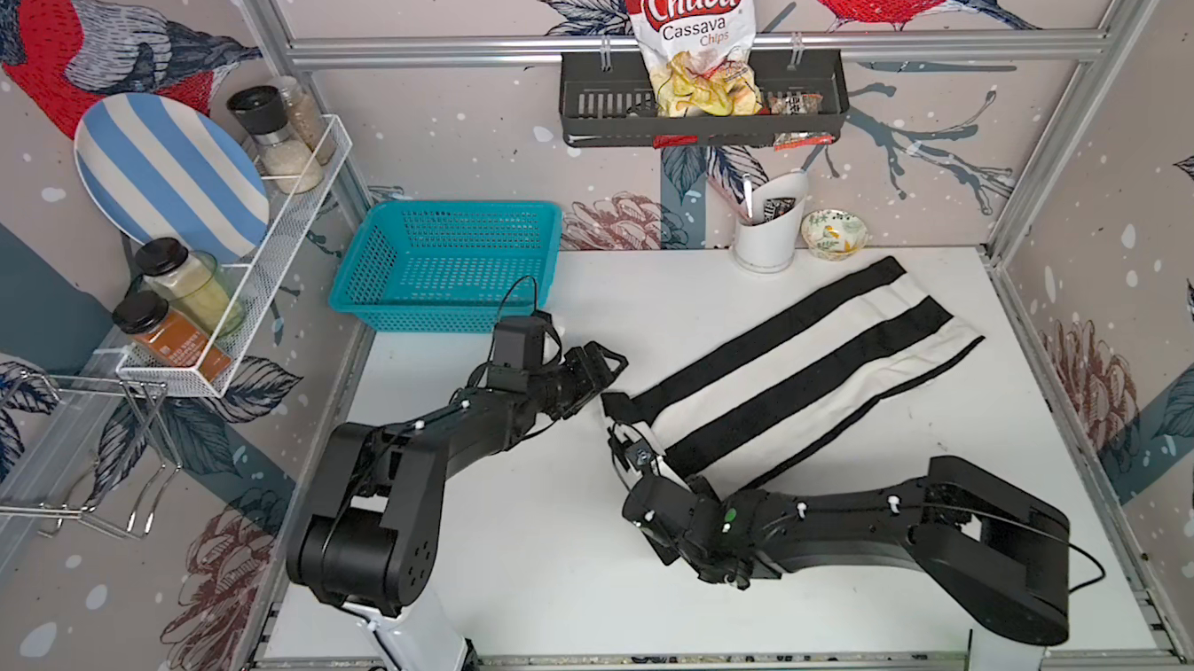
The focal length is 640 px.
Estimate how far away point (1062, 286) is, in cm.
110.0
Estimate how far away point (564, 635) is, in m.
0.816
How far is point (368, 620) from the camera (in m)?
0.519
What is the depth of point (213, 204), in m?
0.763
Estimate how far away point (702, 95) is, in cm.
87.6
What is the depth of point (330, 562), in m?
0.477
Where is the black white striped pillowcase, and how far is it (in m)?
(727, 413), 1.002 m
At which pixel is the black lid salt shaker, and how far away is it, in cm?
(262, 111), 79.4 cm
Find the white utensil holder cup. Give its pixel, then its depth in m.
(765, 243), 1.159 m
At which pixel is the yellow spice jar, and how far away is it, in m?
(191, 280), 0.656 m
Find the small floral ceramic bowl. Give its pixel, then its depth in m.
(828, 232), 1.260 m
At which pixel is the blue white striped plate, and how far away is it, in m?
(164, 169), 0.728 m
